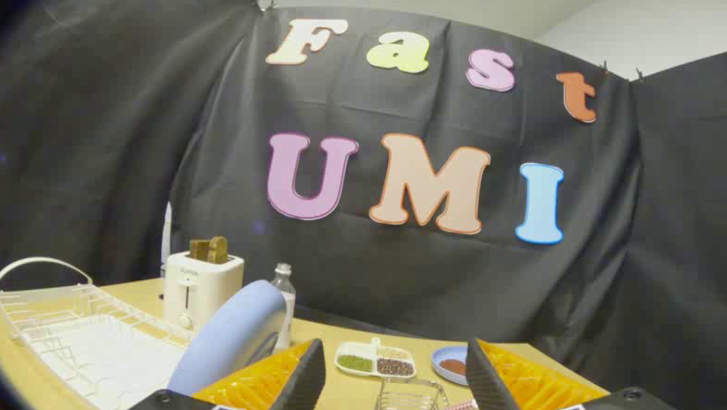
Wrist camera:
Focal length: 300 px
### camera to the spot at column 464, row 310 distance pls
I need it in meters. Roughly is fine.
0.86 meters

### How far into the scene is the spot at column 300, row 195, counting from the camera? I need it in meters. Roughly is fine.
0.94 meters

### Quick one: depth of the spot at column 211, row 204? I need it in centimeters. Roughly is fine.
92 centimeters

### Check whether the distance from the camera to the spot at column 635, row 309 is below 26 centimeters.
no

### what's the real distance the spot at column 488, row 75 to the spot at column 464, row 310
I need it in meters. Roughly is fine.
0.95 meters

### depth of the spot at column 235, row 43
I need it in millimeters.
1015 millimeters

